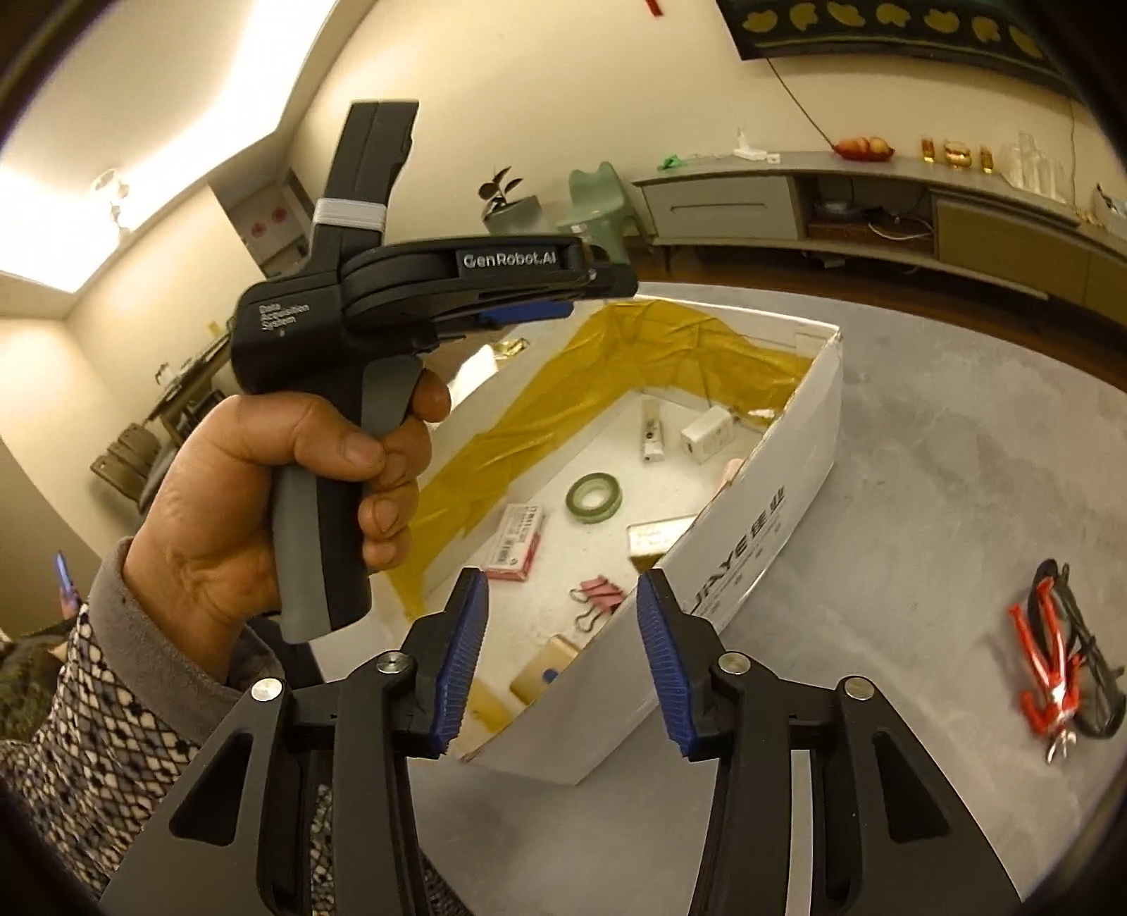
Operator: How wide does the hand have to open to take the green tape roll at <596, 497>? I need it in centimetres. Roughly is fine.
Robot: 5 centimetres.
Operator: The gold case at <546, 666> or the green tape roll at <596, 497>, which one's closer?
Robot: The gold case.
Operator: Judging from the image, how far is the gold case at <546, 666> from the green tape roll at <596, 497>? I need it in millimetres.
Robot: 172 millimetres.
